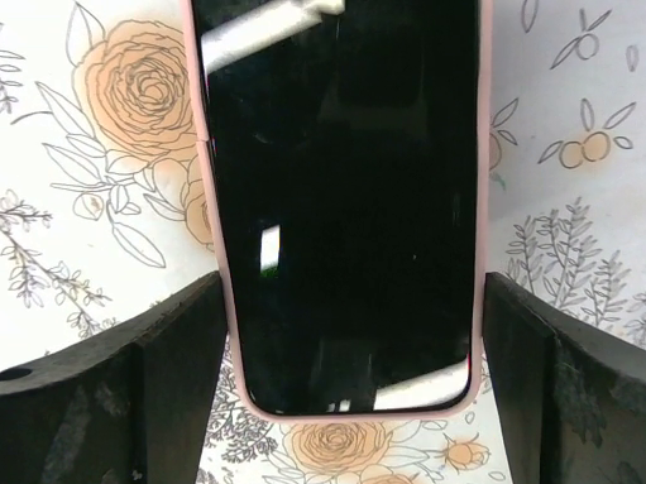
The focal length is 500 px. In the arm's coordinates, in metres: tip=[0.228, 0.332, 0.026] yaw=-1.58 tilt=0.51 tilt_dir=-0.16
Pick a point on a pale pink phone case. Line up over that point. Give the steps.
Pale pink phone case: at (192, 56)
Spot straight below the gripper: (350, 287)
Error right in the picture ≈ -0.038 m
Error up in the picture ≈ 0.067 m
Picture right, in the arm's axes = (cos(yaw), sin(yaw)) = (cos(-1.58), sin(-1.58)) = (-0.009, -1.000)
Picture up, in the arm's axes = (-sin(yaw), cos(yaw)) = (1.000, -0.009)
Move = error right · picture right + error up · picture up = -0.038 · (-0.009, -1.000) + 0.067 · (1.000, -0.009) = (0.067, 0.037) m
New position = tip + move = (0.228, 0.332) + (0.067, 0.037) = (0.295, 0.369) m
Distance to move = √(0.067² + 0.037²) = 0.077 m
Lined up to begin with (within 0.02 m)? 0.077 ≥ 0.02, so no
